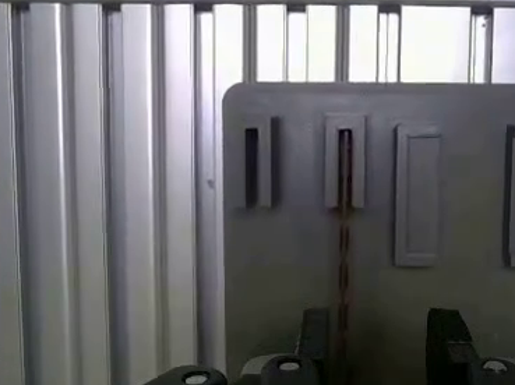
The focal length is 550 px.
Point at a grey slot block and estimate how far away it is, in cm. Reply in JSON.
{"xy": [418, 142], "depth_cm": 22.4}
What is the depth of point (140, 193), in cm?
24.3
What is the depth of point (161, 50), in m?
0.24
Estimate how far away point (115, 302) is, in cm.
24.8
